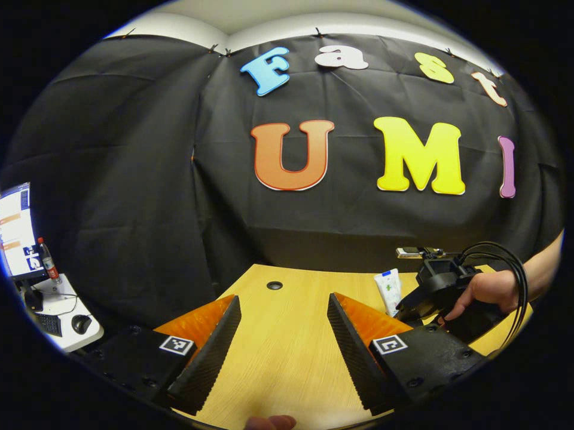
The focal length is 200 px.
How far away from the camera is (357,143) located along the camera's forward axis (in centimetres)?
57.8

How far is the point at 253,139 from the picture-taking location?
673mm

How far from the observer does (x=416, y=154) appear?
1.653 ft

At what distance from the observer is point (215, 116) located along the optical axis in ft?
2.073

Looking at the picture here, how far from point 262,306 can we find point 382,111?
2.651 feet

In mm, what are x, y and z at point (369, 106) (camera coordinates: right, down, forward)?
(301, -457, 538)

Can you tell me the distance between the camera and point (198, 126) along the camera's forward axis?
623 mm

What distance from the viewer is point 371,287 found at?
0.492m

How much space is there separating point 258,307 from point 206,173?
0.546m

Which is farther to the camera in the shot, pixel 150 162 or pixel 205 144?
pixel 205 144

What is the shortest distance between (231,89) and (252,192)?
1.844ft

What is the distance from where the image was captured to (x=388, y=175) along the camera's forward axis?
1.802 ft

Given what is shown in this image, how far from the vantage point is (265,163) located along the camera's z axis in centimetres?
65.6

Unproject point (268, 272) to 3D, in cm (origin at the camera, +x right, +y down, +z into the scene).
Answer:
(-6.2, 22.0, 61.5)

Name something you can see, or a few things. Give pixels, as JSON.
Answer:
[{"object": "bottle", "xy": [46, 260]}, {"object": "cable", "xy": [519, 278]}, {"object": "monitor", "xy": [15, 230]}, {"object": "side table", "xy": [69, 310]}]

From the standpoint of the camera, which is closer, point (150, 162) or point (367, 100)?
point (150, 162)

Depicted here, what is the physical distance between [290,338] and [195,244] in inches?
19.61
